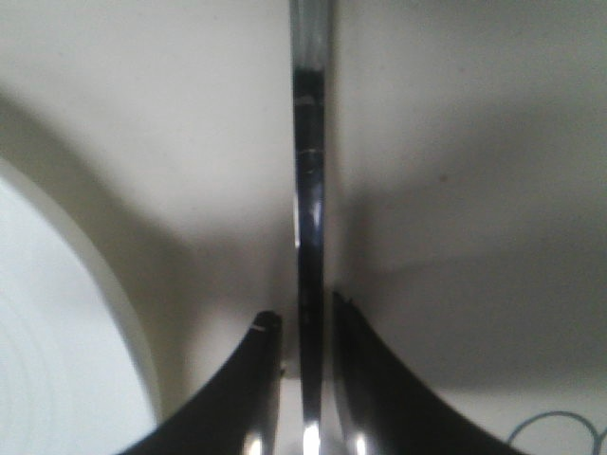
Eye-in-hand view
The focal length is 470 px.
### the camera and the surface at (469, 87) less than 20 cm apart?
Yep

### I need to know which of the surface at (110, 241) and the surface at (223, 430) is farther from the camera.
The surface at (110, 241)

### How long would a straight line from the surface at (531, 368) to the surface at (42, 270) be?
13.1 cm

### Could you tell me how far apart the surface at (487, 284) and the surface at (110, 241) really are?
9.9 cm

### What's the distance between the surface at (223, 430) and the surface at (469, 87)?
8.9 cm

